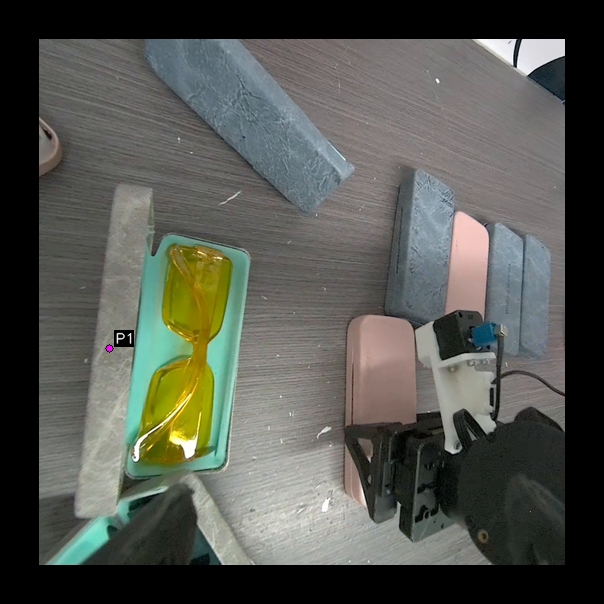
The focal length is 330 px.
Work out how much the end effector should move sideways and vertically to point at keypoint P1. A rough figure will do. Roughly 12 cm left and 0 cm up.
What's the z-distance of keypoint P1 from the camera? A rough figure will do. 16 cm, roughly.
